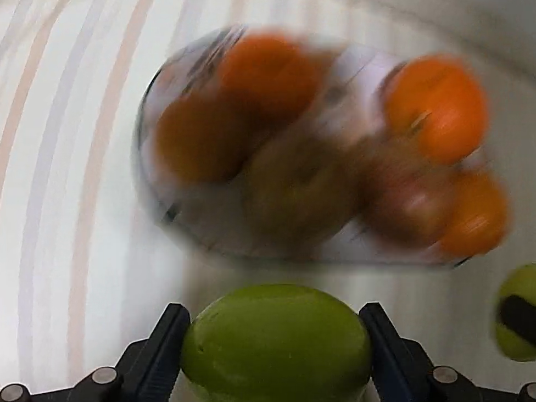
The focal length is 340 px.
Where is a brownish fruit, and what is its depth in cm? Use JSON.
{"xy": [201, 135], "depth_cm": 17.8}
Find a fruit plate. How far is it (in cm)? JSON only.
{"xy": [207, 212], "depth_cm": 20.6}
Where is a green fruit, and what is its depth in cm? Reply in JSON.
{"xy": [277, 359], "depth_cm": 8.5}
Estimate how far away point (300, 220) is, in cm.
18.3
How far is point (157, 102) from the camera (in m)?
0.208
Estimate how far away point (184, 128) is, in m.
0.174
